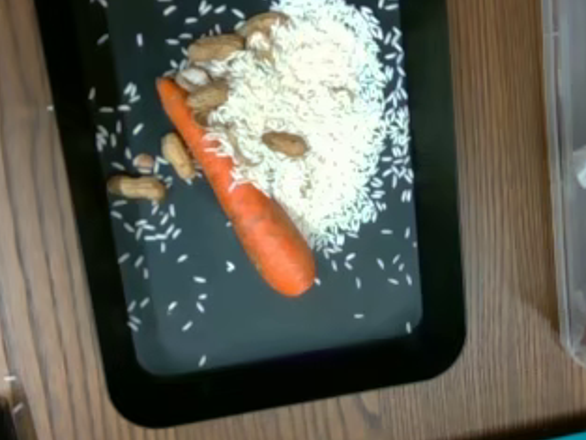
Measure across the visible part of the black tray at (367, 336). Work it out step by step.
Real size ~ 20.6 cm
Edge pixels: (66, 160), (452, 131)
Size in pixels = sqrt((452 - 66)**2 + (160 - 131)**2) = 387 px
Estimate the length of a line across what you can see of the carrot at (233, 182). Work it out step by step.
Real size ~ 12.8 cm
Edge pixels: (164, 79), (305, 290)
Size in pixels = sqrt((305 - 164)**2 + (290 - 79)**2) = 254 px
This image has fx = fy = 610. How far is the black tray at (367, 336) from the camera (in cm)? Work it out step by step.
Distance = focal length * real size / size in pixels = 610 * 20.6 / 387 = 32.5 cm
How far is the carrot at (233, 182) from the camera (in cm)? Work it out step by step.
Distance = focal length * real size / size in pixels = 610 * 12.8 / 254 = 30.7 cm
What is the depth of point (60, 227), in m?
0.313
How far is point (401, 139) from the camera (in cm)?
33.5
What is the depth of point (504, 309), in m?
0.368
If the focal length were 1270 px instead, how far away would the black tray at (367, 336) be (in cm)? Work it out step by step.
Distance = focal length * real size / size in pixels = 1270 * 20.6 / 387 = 67.6 cm
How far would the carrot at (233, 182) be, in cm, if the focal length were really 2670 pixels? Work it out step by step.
Distance = focal length * real size / size in pixels = 2670 * 12.8 / 254 = 134.6 cm
